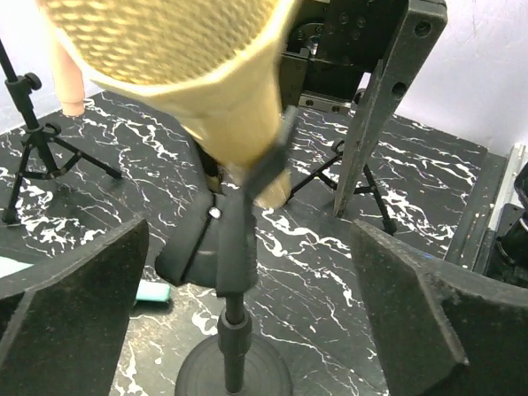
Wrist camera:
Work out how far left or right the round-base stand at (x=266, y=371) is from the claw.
Right: 15 mm

